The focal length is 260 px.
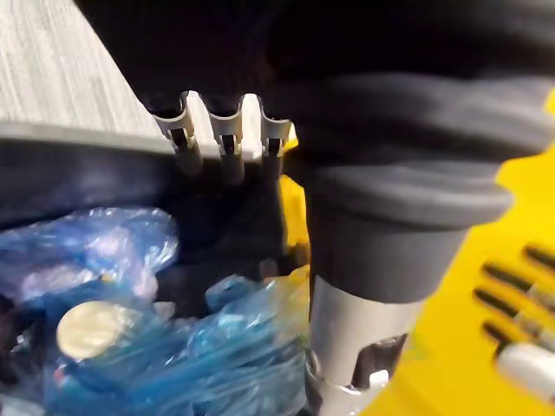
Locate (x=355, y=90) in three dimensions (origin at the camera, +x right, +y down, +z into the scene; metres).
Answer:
(0.013, -0.023, 0.049)

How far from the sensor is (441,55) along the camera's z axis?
0.041m

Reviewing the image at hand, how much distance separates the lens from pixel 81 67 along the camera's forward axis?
1.457 feet

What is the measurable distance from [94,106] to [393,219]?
55.9cm

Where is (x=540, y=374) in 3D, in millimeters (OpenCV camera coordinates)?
(183, 114, 186)

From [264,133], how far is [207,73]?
85mm

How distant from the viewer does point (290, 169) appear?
0.248 ft

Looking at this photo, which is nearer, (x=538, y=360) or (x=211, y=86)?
(x=211, y=86)

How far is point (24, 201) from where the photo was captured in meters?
0.171

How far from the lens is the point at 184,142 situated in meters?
0.149

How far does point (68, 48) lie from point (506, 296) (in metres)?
0.669

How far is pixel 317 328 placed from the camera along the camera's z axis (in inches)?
3.79

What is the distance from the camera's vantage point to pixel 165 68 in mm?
77

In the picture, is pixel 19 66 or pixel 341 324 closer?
pixel 341 324

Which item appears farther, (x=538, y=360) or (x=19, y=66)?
(x=19, y=66)

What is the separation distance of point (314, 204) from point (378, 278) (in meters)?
0.026

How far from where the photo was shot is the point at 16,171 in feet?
0.458

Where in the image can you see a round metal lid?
(87,327)
